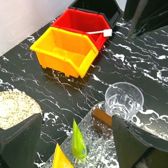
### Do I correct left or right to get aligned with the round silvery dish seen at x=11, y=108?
left

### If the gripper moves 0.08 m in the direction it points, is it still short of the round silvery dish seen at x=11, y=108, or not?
Yep.

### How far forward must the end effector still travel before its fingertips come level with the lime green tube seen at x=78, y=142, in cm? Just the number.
2.5

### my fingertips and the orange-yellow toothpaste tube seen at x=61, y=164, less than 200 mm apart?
Yep.

